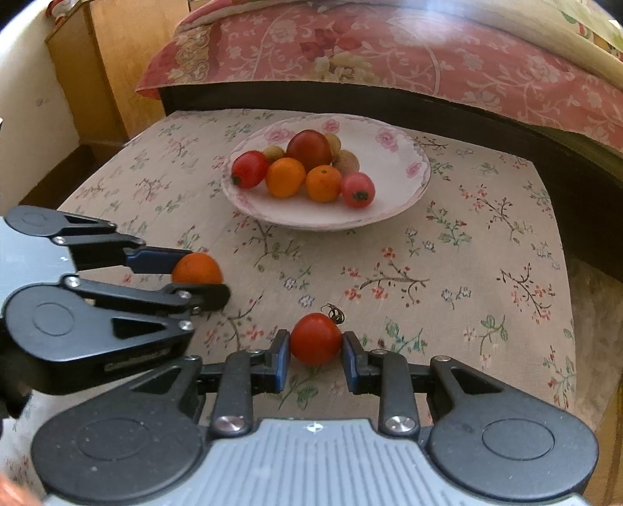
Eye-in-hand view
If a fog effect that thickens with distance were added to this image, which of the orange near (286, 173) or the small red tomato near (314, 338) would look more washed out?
the orange

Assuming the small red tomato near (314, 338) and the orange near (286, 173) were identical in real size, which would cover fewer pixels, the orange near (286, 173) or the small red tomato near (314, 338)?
the orange

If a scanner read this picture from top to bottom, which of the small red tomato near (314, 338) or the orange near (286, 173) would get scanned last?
the small red tomato

